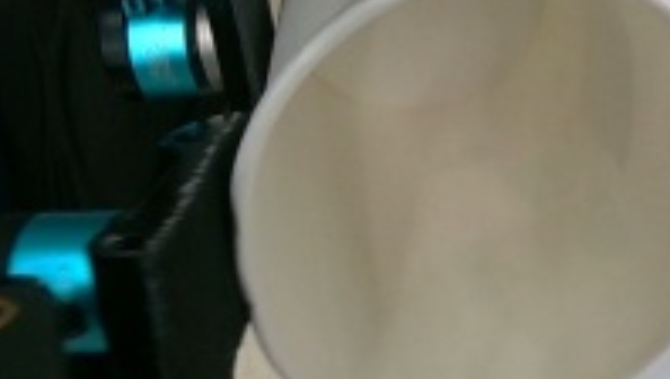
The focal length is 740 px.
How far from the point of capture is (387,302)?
11.0 cm

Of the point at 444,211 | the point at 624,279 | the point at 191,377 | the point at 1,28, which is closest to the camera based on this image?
the point at 191,377

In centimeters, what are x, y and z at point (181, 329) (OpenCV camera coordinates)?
(-1.5, 1.4, 7.6)

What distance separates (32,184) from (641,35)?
288 mm

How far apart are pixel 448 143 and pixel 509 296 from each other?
0.133 feet

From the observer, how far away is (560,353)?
0.102 metres

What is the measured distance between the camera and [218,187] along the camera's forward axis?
86mm

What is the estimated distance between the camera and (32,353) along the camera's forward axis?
67 mm

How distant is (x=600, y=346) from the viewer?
0.100 meters

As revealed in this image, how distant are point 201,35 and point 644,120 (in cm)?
6.8

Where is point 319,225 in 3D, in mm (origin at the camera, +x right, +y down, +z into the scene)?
(-2, 5, 110)

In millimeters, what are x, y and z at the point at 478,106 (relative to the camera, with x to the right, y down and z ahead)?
(29, -17, 148)

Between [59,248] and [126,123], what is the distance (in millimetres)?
255

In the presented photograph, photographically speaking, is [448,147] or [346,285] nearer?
[346,285]

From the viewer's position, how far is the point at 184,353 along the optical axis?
0.077 m

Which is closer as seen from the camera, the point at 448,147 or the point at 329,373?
the point at 329,373

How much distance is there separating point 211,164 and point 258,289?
0.054 ft

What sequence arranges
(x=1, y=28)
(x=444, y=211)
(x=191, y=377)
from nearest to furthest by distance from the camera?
(x=191, y=377)
(x=444, y=211)
(x=1, y=28)

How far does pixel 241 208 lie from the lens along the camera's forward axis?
0.086 m

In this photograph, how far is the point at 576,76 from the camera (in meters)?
0.120

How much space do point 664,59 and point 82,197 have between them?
10.92 inches

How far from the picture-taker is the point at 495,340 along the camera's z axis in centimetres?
10.7

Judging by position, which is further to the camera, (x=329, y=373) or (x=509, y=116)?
(x=509, y=116)
